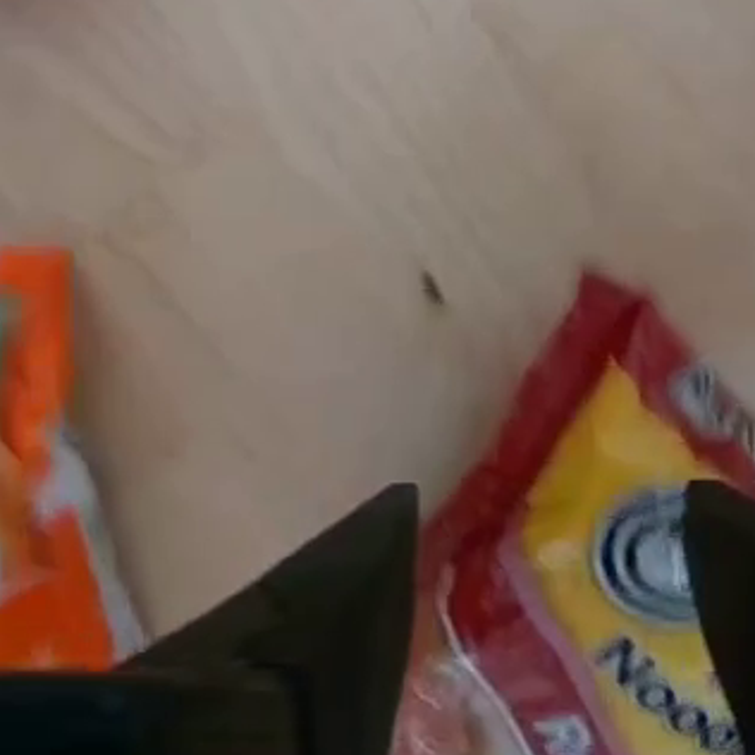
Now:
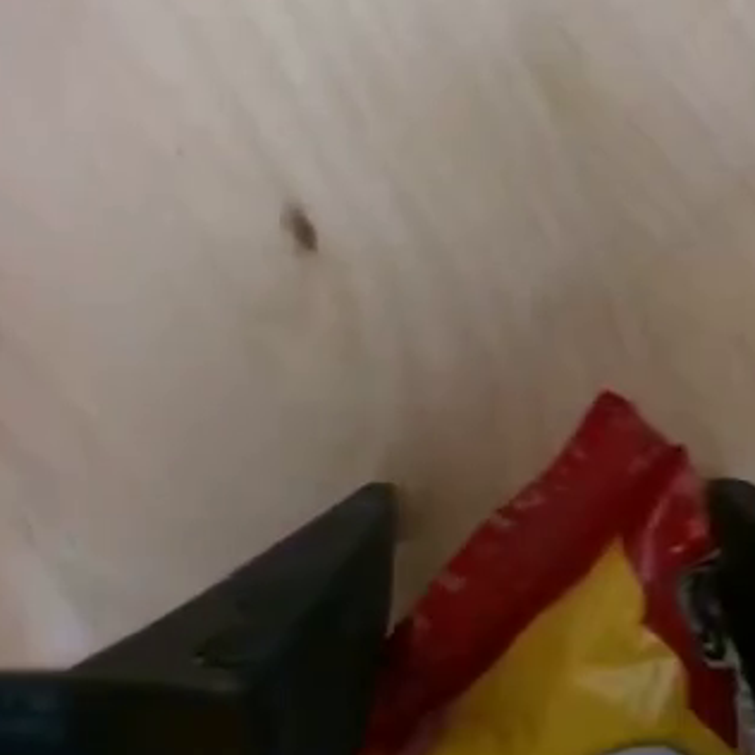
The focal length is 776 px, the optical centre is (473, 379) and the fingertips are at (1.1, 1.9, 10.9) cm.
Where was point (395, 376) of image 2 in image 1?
[500, 372]
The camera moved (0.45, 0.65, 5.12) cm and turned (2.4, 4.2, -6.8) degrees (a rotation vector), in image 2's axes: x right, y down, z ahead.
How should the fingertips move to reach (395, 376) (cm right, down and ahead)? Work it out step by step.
In image 1: (500, 372)
Lens distortion: small
With the camera's turn undone = (500, 372) rotated by (-2.4, -4.2, 6.8) degrees = (442, 404)
Parallax in x = 442 - 395 = 47 px
Pixels from centre = 442 - 473 = -31 px
Depth = (focal length × move right - pixels from centre × move ahead) / parallax = (776 × 0.45 - (-31) × 5.12) / 47 = (349.2 - (-158.72)) / 47 = 507.92 / 47 = 10.8 cm
Right of the camera = (x - centre x) × depth / focal length = (395 - 473) × 10.8 / 776 = -1.1 cm
Down from the camera = (y - centre y) × depth / focal length = (376 - 379) × 10.8 / 776 = 0.0 cm
From the fingertips = (right, down, depth) - fingertips = (-1.1, 0.0, 10.8) - (1.1, 1.9, 10.9) = (-2.2, -1.9, -0.1) cm
Between the fingers? no
